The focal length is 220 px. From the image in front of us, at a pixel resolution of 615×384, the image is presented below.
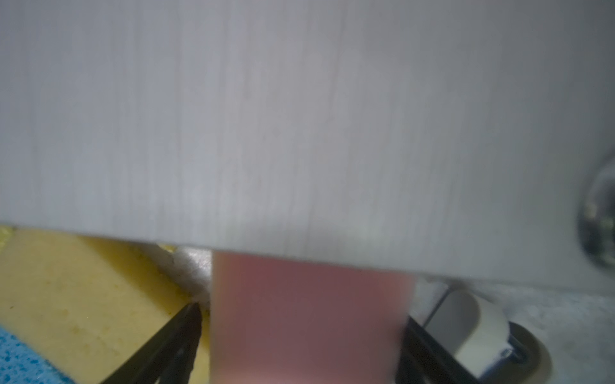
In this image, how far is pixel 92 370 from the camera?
0.388 feet

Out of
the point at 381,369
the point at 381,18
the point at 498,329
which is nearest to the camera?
the point at 381,18

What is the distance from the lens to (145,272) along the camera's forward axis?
0.379 ft

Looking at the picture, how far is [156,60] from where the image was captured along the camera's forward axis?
4.8 centimetres

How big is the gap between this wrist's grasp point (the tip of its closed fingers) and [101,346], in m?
0.11

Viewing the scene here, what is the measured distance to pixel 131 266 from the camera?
4.39 inches

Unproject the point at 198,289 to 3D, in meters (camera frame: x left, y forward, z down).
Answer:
(0.057, 0.129, 0.054)

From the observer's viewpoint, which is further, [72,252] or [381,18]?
[72,252]

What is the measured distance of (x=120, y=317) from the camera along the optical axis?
0.11m

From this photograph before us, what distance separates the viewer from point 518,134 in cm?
4.9

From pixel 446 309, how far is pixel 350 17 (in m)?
0.14

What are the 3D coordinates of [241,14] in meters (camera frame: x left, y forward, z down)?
(0.011, 0.046, -0.035)

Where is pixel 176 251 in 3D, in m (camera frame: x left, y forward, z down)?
(0.068, 0.125, 0.032)

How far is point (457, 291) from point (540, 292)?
0.186 ft

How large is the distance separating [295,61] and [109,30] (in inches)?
1.62

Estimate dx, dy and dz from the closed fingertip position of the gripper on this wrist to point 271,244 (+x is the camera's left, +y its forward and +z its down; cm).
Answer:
(0.6, -4.1, -3.8)

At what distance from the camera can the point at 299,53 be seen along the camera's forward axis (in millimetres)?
47

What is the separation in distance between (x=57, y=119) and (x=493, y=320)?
0.17m

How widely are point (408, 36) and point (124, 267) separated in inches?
5.69

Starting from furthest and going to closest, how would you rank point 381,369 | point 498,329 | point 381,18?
point 498,329
point 381,369
point 381,18

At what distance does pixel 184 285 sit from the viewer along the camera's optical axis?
5.05 inches

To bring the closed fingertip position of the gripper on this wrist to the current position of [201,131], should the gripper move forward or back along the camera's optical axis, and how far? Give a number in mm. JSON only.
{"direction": "back", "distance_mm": 45}

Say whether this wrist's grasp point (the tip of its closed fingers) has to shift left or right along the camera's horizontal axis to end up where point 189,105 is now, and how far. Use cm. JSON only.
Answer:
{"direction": "left", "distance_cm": 2.5}

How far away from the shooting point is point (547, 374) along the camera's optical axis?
10.1 cm

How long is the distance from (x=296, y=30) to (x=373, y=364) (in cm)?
10.3

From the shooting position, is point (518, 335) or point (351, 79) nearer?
point (351, 79)
